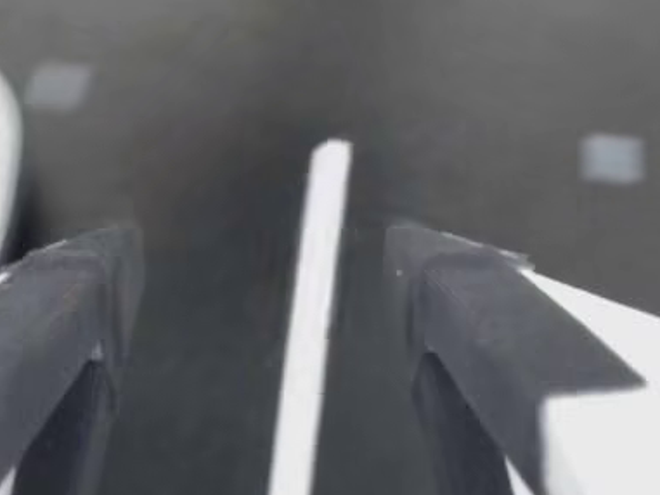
Q: Range to pixel <220, 123> in cm?
A: 41.3 cm
Q: Which is the far one, pixel <213, 443> or pixel <530, 135>?
A: Pixel <530, 135>
Q: Find the distance between pixel <584, 279> and pixel <530, 135>. [cm]
A: 6.1 cm
Q: Where along the depth axis is pixel <155, 104>, counting from the camera in cm?
A: 41.4 cm
Q: Now find how far pixel <213, 443> is from pixel <220, 123>. [cm]
A: 12.3 cm
Q: Depth of pixel <584, 279> from the viewer in cm?
A: 39.9 cm
Q: Distance of pixel <645, 192> from the lens in cm?
A: 41.8 cm
